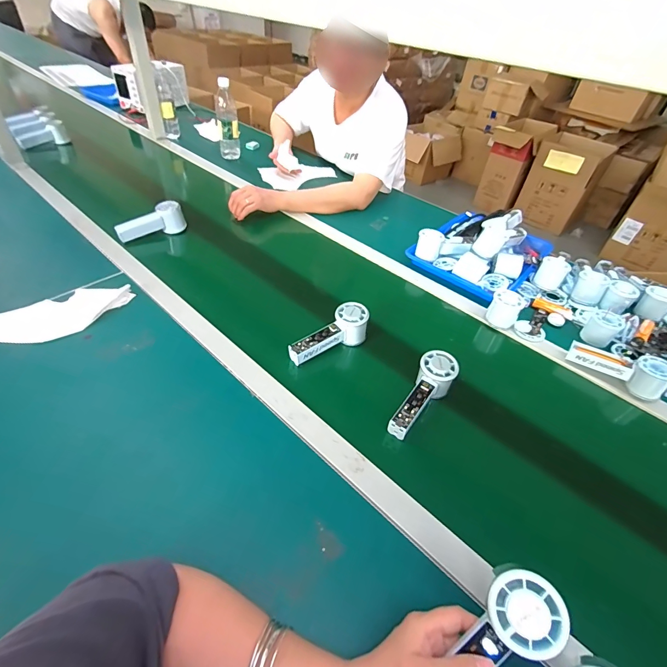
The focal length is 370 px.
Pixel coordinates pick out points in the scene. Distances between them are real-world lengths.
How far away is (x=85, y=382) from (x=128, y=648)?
1.368 ft

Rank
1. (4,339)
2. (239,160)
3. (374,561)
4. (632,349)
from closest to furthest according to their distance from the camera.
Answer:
(374,561)
(4,339)
(632,349)
(239,160)

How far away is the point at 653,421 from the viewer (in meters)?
0.633

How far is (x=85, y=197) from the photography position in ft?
4.717

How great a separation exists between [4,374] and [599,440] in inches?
41.14

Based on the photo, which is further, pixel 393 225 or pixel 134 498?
pixel 393 225

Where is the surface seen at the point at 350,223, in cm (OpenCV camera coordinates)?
(4.5, -29.8, 100.1)

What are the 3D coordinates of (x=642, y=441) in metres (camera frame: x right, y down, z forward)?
(0.557, 0.194, 0.664)

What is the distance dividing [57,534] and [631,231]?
2.915m

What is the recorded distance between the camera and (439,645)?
321mm

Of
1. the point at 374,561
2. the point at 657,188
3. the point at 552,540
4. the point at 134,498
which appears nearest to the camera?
the point at 374,561

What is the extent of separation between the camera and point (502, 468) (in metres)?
0.925

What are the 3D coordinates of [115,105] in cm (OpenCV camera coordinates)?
(-93.4, -97.8, 158.1)

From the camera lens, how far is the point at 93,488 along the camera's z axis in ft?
1.522

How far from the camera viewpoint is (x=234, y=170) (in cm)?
128.9

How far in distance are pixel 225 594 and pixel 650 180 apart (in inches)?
113.45

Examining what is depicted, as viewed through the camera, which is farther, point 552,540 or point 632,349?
point 552,540

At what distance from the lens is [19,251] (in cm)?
93.7

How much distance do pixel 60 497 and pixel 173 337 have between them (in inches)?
10.95

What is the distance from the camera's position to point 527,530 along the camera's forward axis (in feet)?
2.841

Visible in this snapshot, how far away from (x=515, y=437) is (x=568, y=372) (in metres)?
0.257

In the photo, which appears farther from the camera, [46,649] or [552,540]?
[552,540]

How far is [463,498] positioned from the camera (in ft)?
3.242
